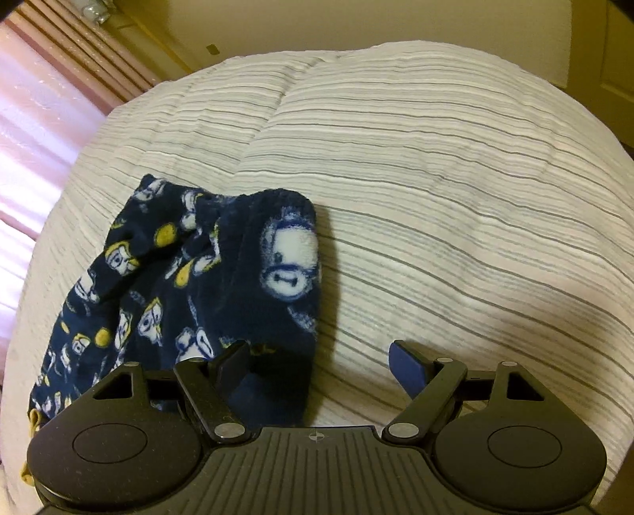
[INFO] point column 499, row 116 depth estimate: 7.5 in
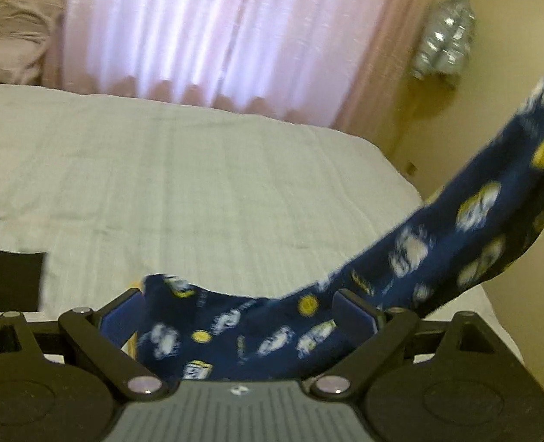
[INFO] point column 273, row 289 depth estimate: 27.8 in
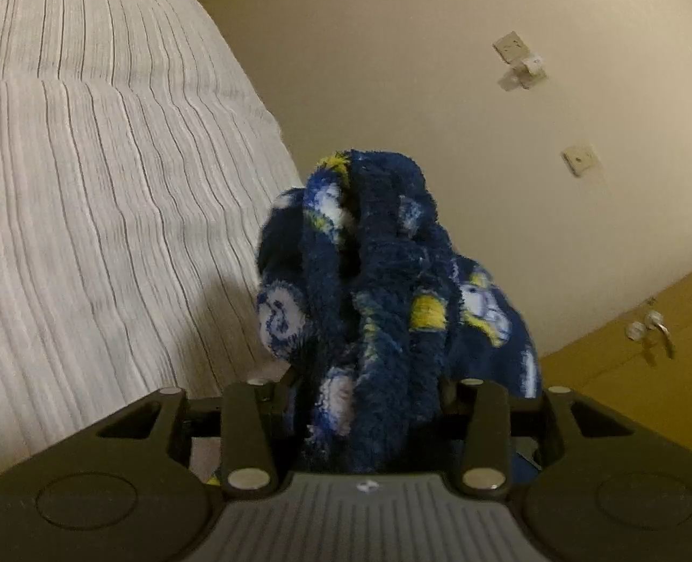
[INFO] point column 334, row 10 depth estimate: 47.1 in
